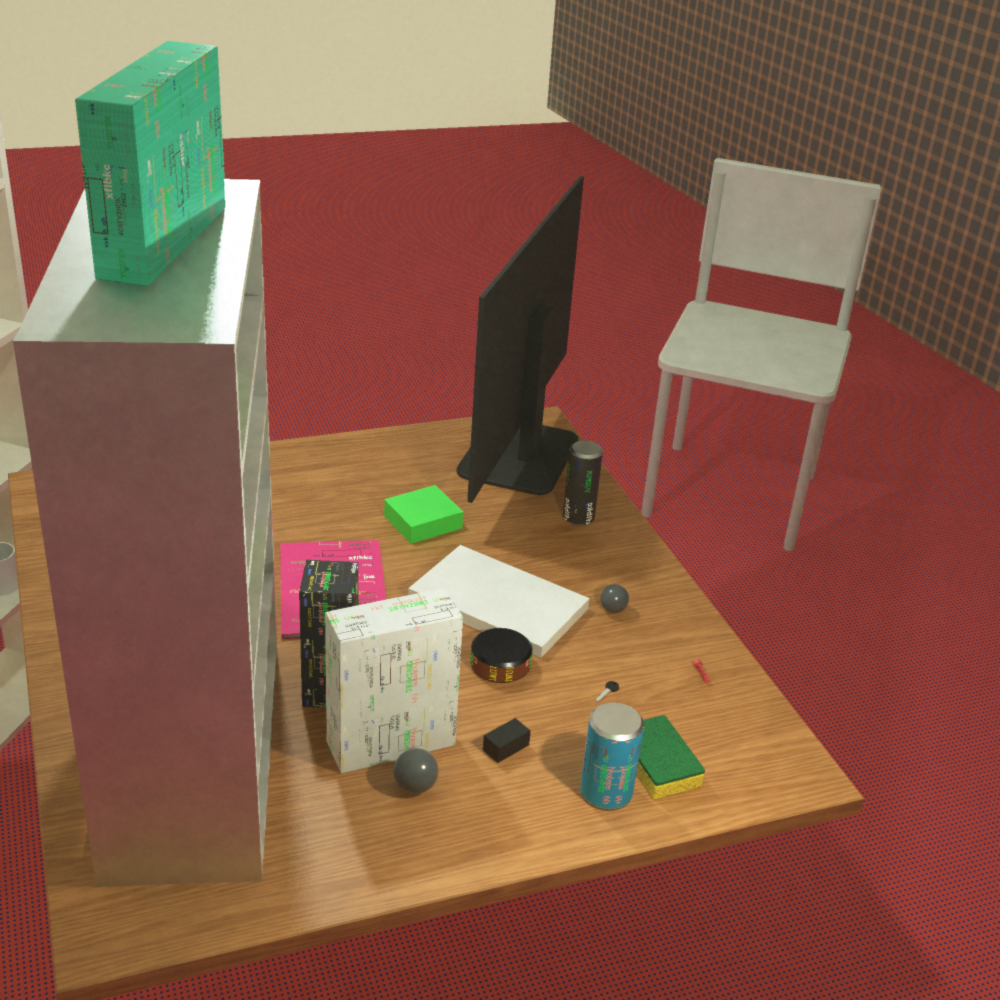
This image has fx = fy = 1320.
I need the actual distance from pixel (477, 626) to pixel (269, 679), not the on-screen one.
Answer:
about 1ft
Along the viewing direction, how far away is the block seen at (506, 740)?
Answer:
about 6ft
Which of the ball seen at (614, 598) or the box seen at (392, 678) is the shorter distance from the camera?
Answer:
the box
